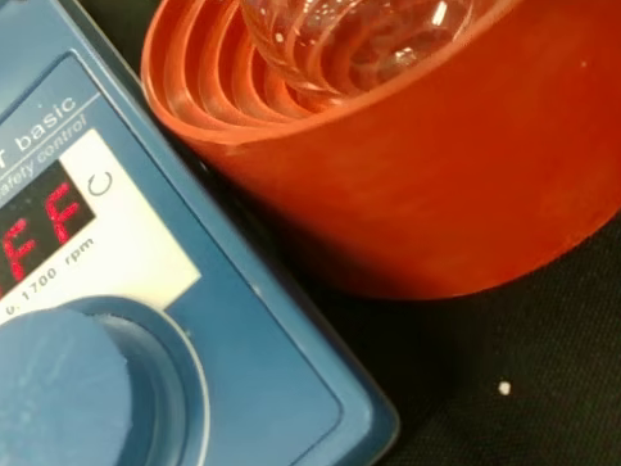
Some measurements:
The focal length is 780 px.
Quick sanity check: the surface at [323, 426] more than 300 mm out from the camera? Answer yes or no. no
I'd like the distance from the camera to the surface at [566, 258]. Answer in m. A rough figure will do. 0.14 m
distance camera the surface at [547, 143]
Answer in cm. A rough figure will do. 12 cm
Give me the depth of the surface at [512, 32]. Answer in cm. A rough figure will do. 11 cm
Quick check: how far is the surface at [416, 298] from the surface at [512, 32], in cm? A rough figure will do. 6 cm
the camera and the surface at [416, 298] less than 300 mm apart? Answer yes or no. yes
